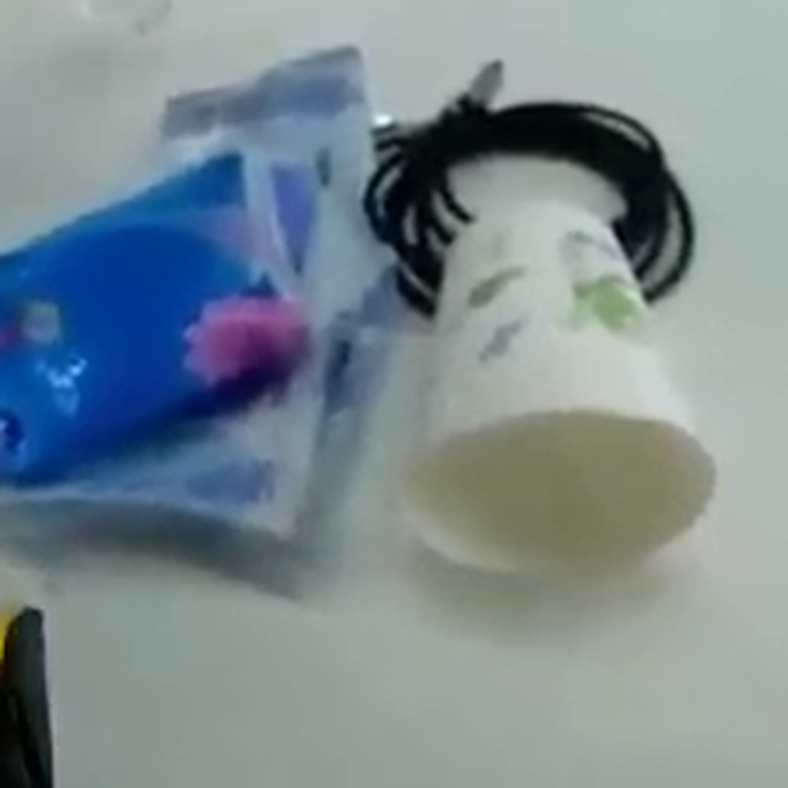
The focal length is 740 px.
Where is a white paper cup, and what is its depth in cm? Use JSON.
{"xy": [565, 464], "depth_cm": 14.7}
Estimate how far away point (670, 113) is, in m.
0.298
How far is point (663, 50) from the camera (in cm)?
33.0
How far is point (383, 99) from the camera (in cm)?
32.7
